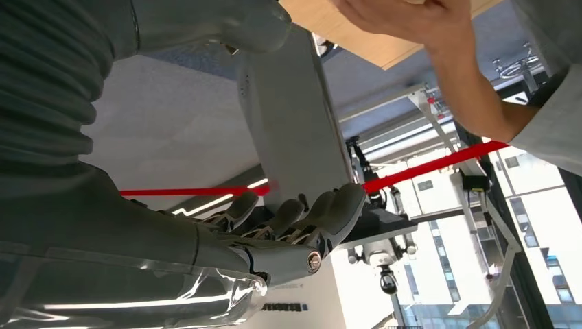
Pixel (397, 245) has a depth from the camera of 2.61 metres.
